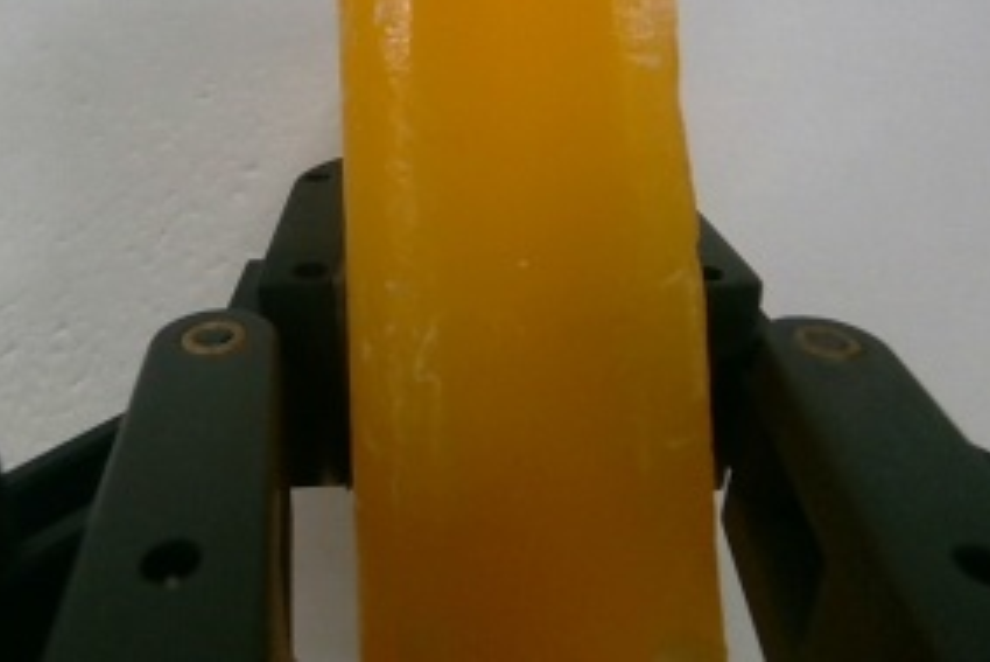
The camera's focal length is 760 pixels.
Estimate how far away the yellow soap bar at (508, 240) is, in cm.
7.5
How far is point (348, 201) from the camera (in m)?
0.076
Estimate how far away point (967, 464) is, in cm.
6.1
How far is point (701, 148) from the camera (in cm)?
13.4
